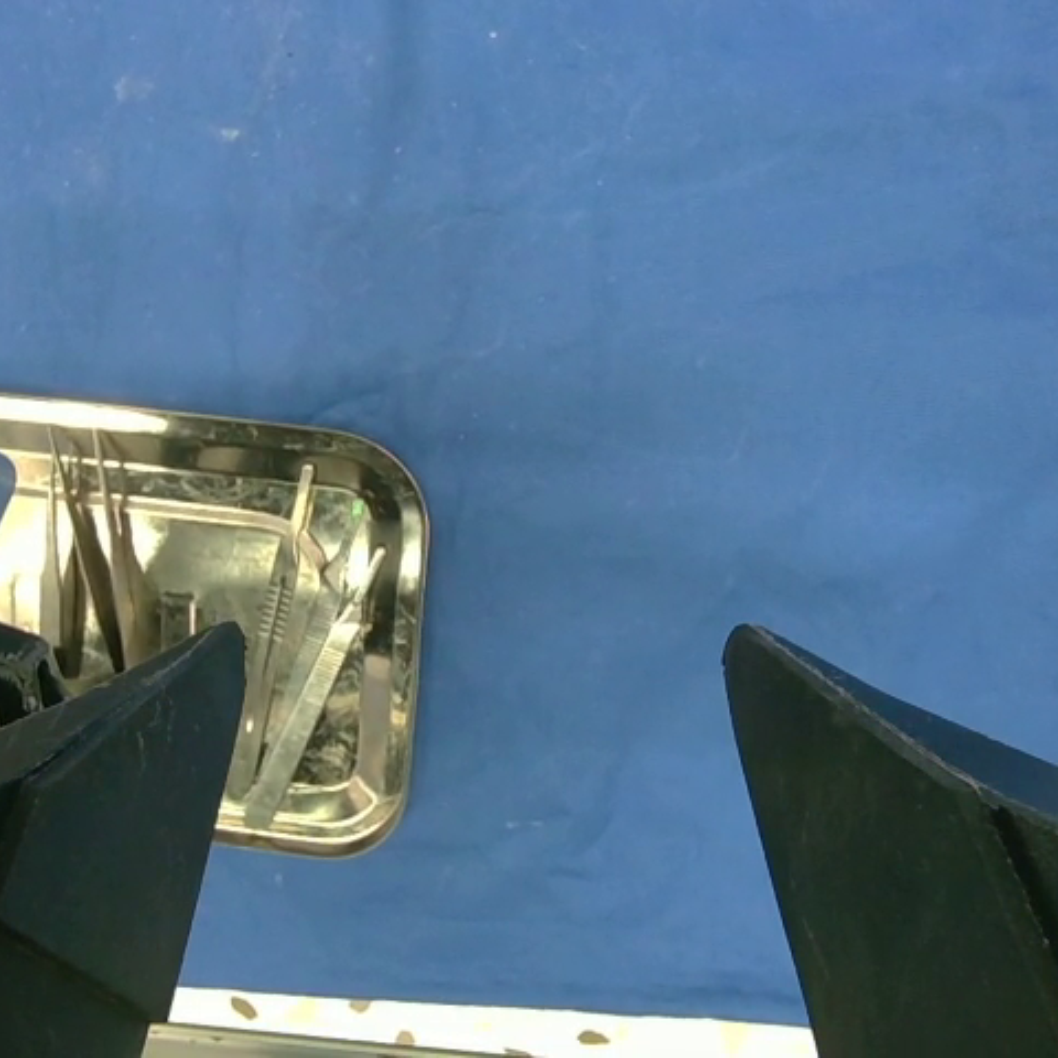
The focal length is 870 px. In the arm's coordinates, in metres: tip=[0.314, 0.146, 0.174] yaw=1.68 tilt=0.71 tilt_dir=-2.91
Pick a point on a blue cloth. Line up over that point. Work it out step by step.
Blue cloth: at (741, 309)
Spot straight below the gripper: (535, 519)
Offset right in the image ≈ 0.066 m
Offset up in the image ≈ 0.070 m
Image right, in the arm's axes = (cos(yaw), sin(yaw)) = (cos(1.68), sin(1.68)) = (-0.109, 0.994)
Image up, in the arm's axes = (-sin(yaw), cos(yaw)) = (-0.994, -0.109)
Move = offset right × image right + offset up × image up = 0.066 × (-0.109, 0.994) + 0.070 × (-0.994, -0.109) = (-0.077, 0.058) m
New position = tip + move = (0.314, 0.146) + (-0.077, 0.058) = (0.237, 0.204) m
Distance to move = √((-0.077)² + 0.058²) = 0.096 m
Lined up before the move (within 0.02 m)? 0.096 ≥ 0.02, so no
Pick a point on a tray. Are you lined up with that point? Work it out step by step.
Tray: at (212, 486)
Spot straight below the gripper: (535, 519)
Offset right in the image ≈ -0.117 m
Offset up in the image ≈ 0.011 m
Image right, in the arm's axes = (cos(yaw), sin(yaw)) = (cos(1.68), sin(1.68)) = (-0.109, 0.994)
Image up, in the arm's axes = (-sin(yaw), cos(yaw)) = (-0.994, -0.109)
Move = offset right × image right + offset up × image up = -0.117 × (-0.109, 0.994) + 0.011 × (-0.994, -0.109) = (0.002, -0.117) m
New position = tip + move = (0.314, 0.146) + (0.002, -0.117) = (0.316, 0.029) m
Distance to move = √(0.002² + (-0.117)²) = 0.117 m
Lined up (within 0.02 m)? 0.117 ≥ 0.02, so no
